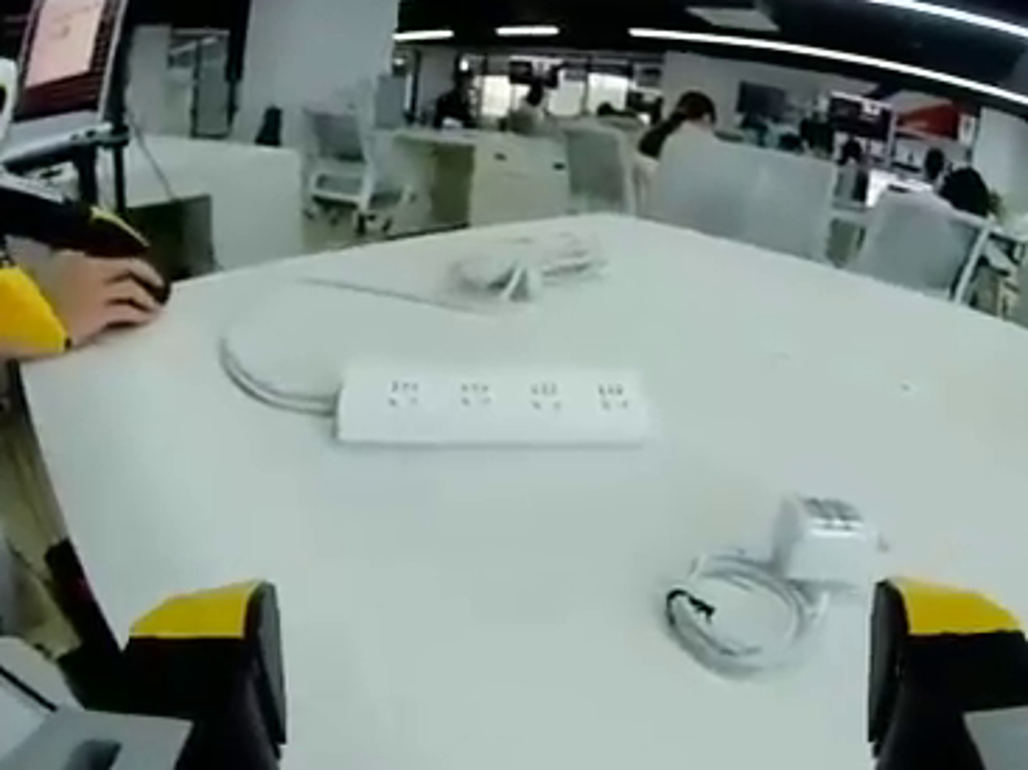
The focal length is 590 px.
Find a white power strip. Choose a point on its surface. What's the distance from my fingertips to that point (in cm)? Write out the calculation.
Where the fingertips would meet: pixel (625, 579), depth ≈ 12.8 cm
White power strip: pixel (505, 410), depth ≈ 36.4 cm
Forward = object depth - fingertip depth = 36.4 - 12.8 = 23.6 cm
Right of the fingertips ≈ -5.5 cm
Down from the fingertips ≈ -1.1 cm
Distance = √(forward² + right² + down²) = √(23.6² + (-5.5)² + (-1.1)²) = 24.3 cm
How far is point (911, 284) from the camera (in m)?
1.822
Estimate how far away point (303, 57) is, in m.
4.053
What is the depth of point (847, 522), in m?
0.260
